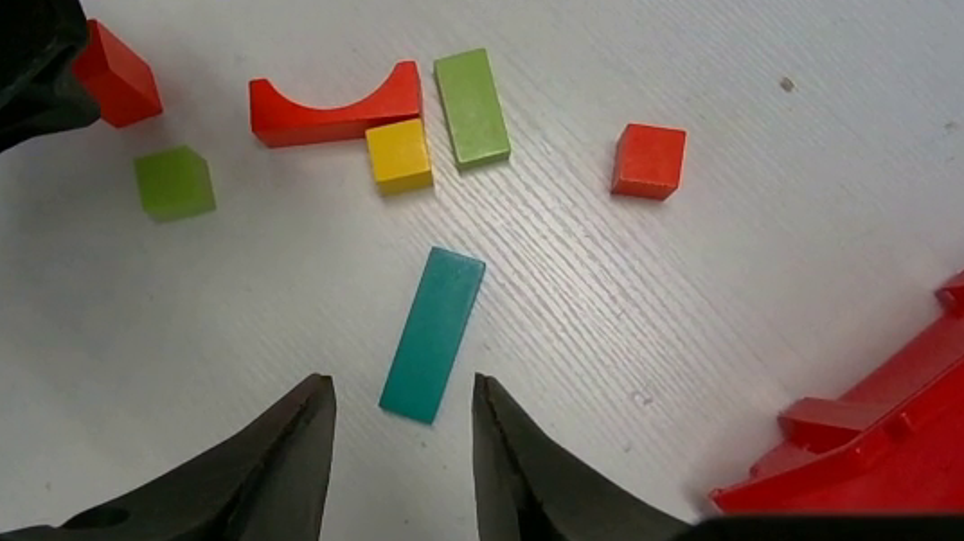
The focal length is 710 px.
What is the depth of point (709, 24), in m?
0.322
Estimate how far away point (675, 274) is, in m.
0.316
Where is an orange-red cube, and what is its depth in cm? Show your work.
Location: (650, 155)
Edge pixels: (643, 196), (654, 127)
Size in the image = √((654 - 643)² + (196 - 127)²) = 70 px
Real size ≈ 2.9 cm
Distance = focal length · real size / size in the image = 710 · 2.9 / 70 = 29.4 cm
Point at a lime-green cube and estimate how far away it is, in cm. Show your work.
Location: (173, 178)
Edge pixels: (139, 191), (209, 177)
Size in the image = √((209 - 139)² + (191 - 177)²) = 71 px
Real size ≈ 3.1 cm
Distance = focal length · real size / size in the image = 710 · 3.1 / 71 = 31.0 cm
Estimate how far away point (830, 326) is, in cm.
30.9
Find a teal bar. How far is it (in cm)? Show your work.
Location: (421, 365)
Edge pixels: (405, 415), (459, 255)
Size in the image = √((459 - 405)² + (415 - 255)²) = 169 px
Real size ≈ 7.5 cm
Distance = focal length · real size / size in the image = 710 · 7.5 / 169 = 31.5 cm
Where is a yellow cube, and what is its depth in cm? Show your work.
Location: (398, 146)
Edge pixels: (393, 125), (406, 190)
Size in the image = √((406 - 393)² + (190 - 125)²) = 66 px
Real size ≈ 2.9 cm
Distance = focal length · real size / size in the image = 710 · 2.9 / 66 = 31.2 cm
